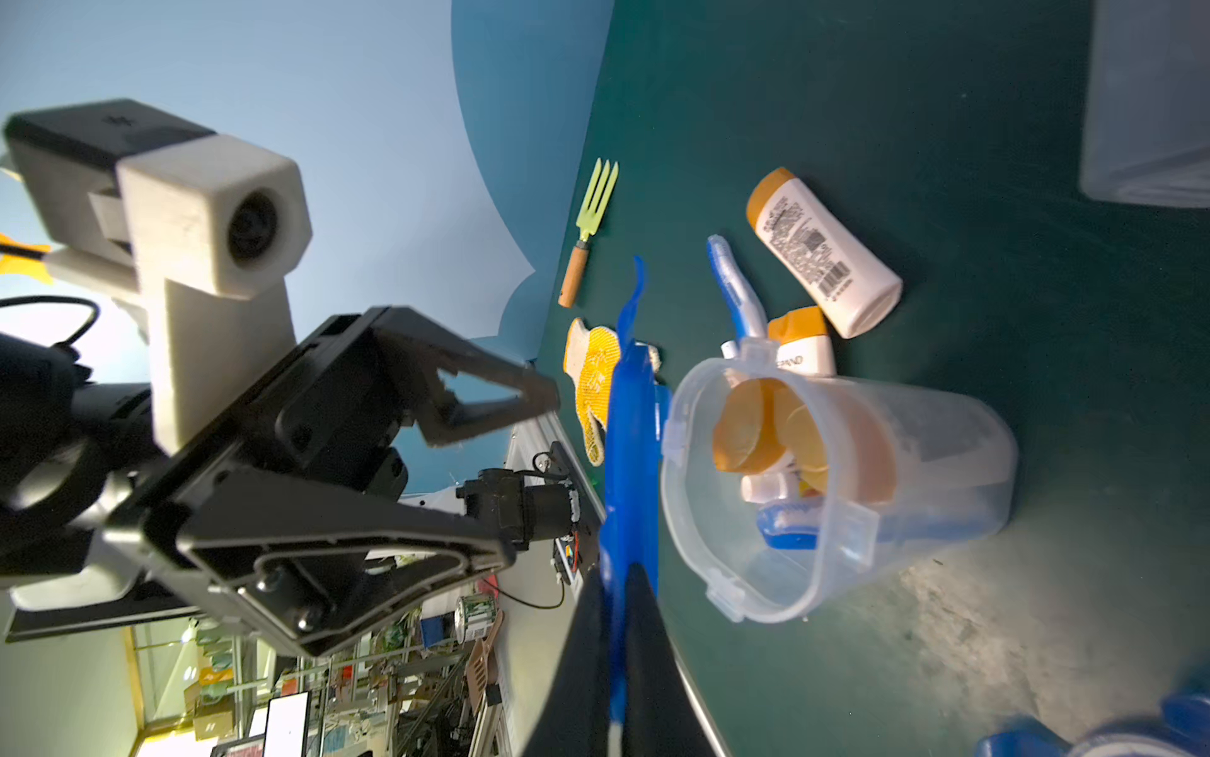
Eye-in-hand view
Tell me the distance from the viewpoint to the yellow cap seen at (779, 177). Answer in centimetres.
~28.5 cm
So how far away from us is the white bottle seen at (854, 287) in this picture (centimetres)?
~23.0 cm
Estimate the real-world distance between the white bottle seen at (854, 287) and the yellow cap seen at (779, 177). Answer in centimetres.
~9.6 cm
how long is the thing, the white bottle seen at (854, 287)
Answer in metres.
~0.118 m
